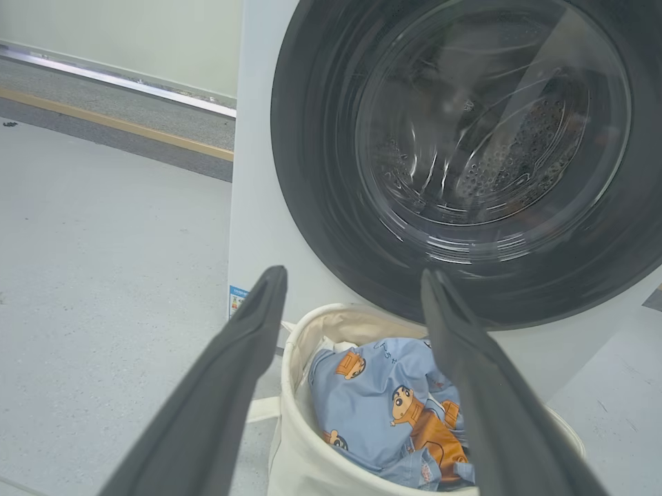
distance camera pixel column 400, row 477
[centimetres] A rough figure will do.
About 35 cm.
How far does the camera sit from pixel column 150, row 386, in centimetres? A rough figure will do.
About 57 cm.
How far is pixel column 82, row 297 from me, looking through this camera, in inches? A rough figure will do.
About 27 in.
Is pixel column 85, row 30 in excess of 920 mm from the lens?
Yep.
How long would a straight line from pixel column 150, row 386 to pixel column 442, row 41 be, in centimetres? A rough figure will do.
About 64 cm.
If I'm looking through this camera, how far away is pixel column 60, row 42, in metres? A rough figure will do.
About 1.39 m.
